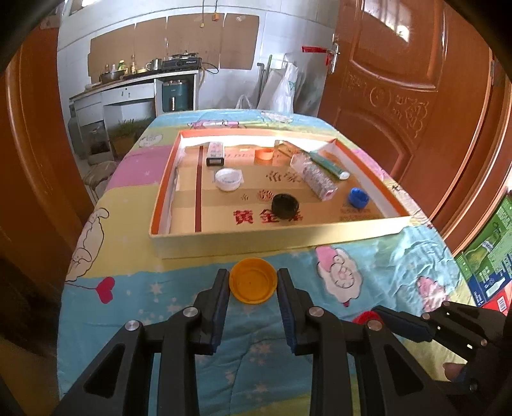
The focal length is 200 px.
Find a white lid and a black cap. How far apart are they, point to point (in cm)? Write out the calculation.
White lid: pixel (228, 179), depth ≈ 22.4 cm
Black cap: pixel (285, 206), depth ≈ 21.0 cm
Gap across the image ≈ 7.1 cm
Depth gap = 22.4 - 21.0 = 1.4 cm
Distance = sqrt(gap across the image^2 + depth gap^2) = sqrt(7.1^2 + 1.4^2) = 7.2 cm
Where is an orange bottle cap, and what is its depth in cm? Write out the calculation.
Pixel: (252, 281)
Edges: (252, 257), (252, 304)
Size in pixels = 304 - 257 = 47 px
True size ≈ 2.9 cm
Distance from the camera = focal length * true size / size in pixels = 200 * 2.9 / 47 = 12.3 cm
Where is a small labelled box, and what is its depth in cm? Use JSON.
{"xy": [215, 153], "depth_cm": 25.9}
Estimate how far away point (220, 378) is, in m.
0.102
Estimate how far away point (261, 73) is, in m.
1.531
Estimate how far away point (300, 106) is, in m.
1.424
